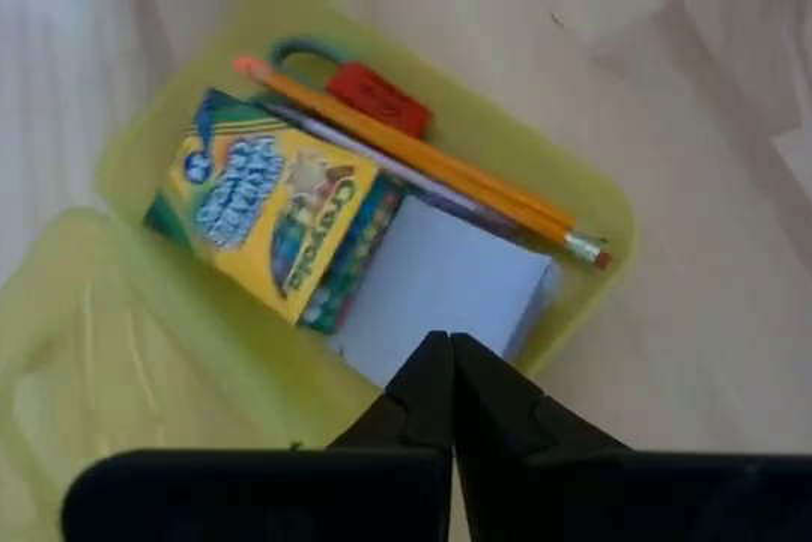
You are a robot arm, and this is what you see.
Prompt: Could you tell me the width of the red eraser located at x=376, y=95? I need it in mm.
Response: About 19mm across.

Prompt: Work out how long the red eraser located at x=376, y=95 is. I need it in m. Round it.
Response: Around 0.05m long.

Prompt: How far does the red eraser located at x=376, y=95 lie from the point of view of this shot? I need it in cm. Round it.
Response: 23cm from the camera.

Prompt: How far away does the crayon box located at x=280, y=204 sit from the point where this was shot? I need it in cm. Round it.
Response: The depth is 20cm.

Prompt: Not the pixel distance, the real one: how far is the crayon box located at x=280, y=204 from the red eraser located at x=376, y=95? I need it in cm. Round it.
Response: It comes to 7cm.

